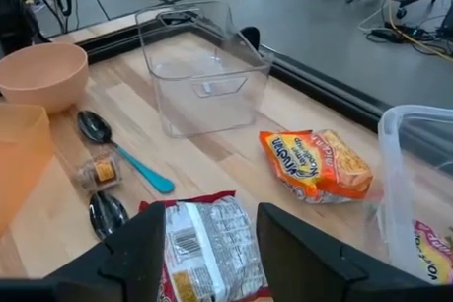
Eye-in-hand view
What is the depth value of the orange ramen packet @ (323, 170)? Use cm. No need to be exact. Spell it out.
thirty-six centimetres
How far should the jaws open to grab the orange ramen packet @ (323, 170)? Use cm. No need to be exact. Spell it out.
eleven centimetres
What's the distance from my viewpoint to the Maruchan ramen packet @ (213, 275)? Use cm. No need to be exact. Spell it out.
twenty-nine centimetres
